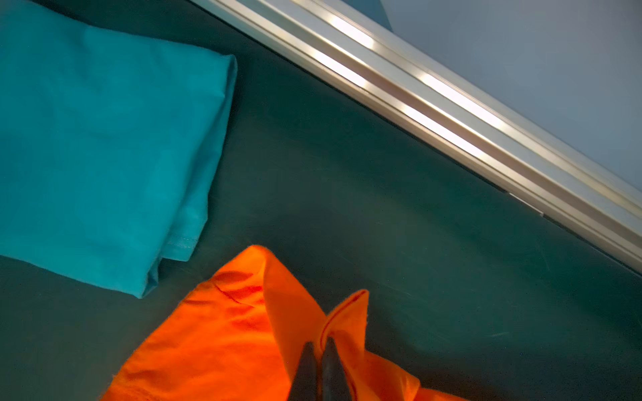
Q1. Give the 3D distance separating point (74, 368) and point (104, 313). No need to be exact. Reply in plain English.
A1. Around 42mm.

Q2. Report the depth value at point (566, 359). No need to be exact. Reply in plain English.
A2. 236mm from the camera.

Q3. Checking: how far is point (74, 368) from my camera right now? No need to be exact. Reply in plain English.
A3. It's about 176mm away.

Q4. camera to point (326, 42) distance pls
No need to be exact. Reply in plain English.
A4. Approximately 190mm.

